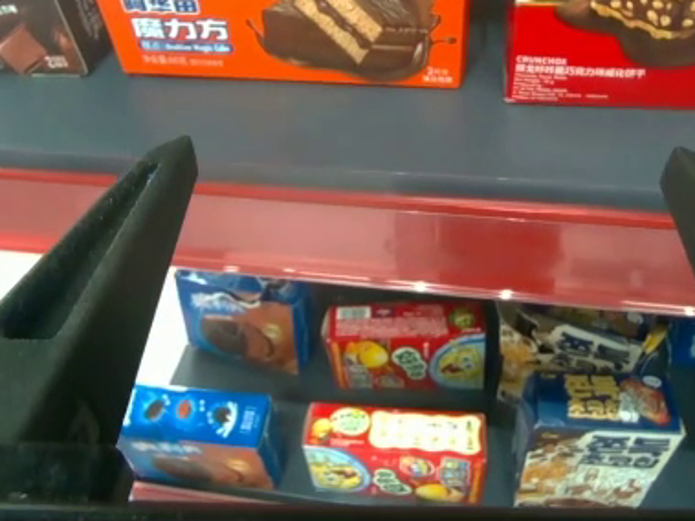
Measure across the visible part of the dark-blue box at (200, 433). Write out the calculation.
True span ≈ 8.5 cm
Edges: (198, 481), (203, 389)
Span in pixels = sqrt((203 - 198)^2 + (481 - 389)^2) = 92 px
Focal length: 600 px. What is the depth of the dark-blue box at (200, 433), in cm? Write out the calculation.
Distance from the camera = focal length * true span / span in pixels = 600 * 8.5 / 92 = 55.4 cm
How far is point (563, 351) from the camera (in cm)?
50.5
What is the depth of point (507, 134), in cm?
26.1
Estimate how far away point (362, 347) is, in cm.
58.0
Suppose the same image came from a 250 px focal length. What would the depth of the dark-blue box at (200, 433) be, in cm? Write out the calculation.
Distance from the camera = focal length * true span / span in pixels = 250 * 8.5 / 92 = 23.1 cm
